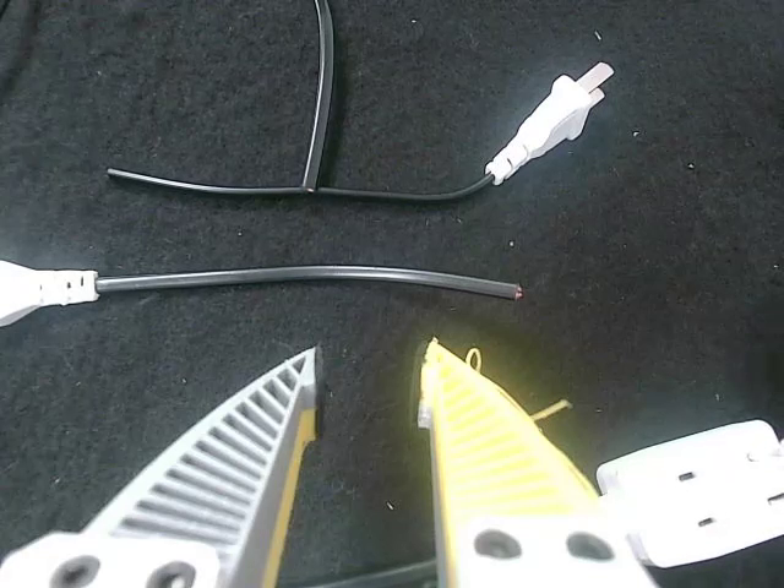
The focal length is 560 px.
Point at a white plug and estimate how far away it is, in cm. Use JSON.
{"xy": [556, 121], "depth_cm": 19.1}
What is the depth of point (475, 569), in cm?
7.1
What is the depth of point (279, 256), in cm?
18.1
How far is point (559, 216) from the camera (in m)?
0.196
